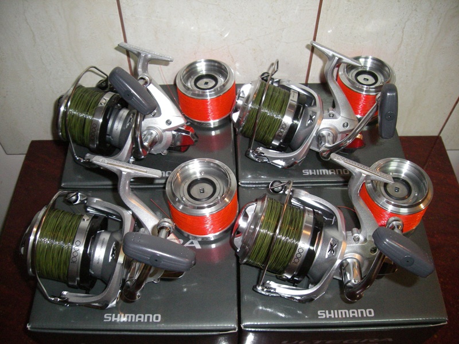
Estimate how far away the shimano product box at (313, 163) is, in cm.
68.0
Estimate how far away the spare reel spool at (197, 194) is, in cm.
53.3
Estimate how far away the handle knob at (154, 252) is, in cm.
37.7
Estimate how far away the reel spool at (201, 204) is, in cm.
53.3
